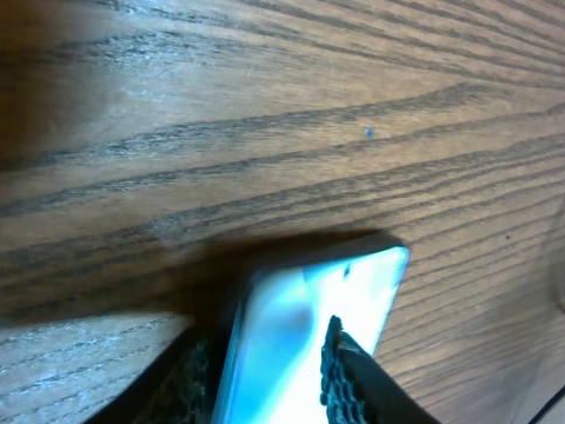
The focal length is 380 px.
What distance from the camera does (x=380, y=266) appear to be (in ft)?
0.394

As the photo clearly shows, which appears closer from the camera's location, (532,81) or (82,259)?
(82,259)

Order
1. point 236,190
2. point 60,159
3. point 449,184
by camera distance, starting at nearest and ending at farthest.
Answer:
point 60,159, point 236,190, point 449,184

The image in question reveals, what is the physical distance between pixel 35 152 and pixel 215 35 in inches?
1.72

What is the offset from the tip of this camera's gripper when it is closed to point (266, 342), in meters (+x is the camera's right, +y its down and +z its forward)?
(0.000, 0.000, 0.004)

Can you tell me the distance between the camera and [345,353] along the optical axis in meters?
0.080

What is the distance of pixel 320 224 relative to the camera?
11.8 centimetres

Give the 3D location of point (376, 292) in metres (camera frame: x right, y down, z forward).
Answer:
(0.030, 0.026, 0.123)

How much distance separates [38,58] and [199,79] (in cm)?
3.1

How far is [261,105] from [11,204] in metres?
0.058

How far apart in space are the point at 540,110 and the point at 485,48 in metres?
0.051

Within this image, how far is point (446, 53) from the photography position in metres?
0.119

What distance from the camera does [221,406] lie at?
0.319ft

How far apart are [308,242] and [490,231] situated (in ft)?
0.332

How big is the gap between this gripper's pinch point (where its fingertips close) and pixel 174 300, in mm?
27

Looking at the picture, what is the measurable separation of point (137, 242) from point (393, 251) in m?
0.079

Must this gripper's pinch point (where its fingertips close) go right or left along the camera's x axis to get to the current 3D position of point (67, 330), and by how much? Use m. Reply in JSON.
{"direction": "left", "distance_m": 0.047}

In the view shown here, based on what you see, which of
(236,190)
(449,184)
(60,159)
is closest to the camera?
(60,159)

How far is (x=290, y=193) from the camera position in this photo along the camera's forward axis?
10.8 cm

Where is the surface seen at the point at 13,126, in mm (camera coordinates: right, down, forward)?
(-50, -16, 69)

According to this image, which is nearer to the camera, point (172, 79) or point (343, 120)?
point (172, 79)

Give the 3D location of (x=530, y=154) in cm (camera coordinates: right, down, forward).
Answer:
(10.7, -2.5, 16.7)

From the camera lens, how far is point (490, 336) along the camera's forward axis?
0.218 meters

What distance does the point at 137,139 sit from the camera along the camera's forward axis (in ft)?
0.266

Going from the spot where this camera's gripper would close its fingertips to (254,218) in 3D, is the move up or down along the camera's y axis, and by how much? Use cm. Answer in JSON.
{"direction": "up", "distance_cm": 3.2}

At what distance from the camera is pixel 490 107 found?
0.140 m
